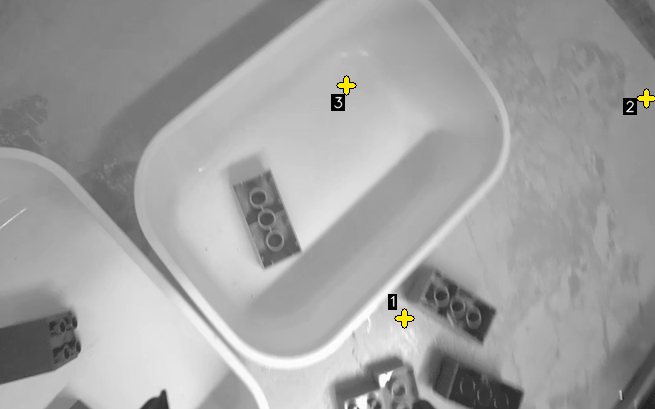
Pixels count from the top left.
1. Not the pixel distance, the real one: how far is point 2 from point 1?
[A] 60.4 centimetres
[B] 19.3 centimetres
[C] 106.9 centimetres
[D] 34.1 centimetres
D
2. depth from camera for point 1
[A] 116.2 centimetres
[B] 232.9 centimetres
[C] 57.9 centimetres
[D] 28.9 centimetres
D
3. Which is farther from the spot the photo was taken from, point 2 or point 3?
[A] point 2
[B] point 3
A
